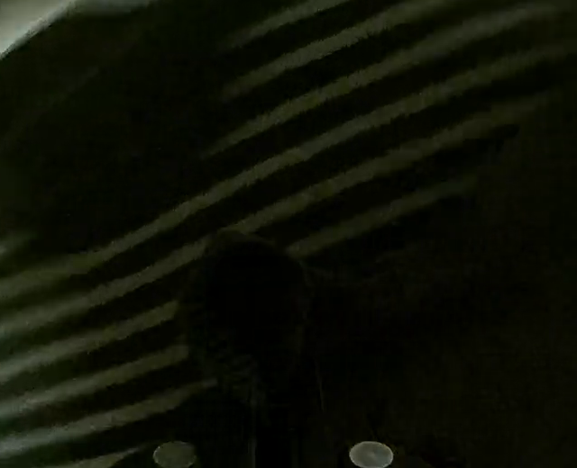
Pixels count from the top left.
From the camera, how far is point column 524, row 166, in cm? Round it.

16

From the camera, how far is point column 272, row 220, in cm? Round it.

17

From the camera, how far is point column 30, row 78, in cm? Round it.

20

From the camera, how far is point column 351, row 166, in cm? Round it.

17

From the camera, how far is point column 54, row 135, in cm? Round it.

19

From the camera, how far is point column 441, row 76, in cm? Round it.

17

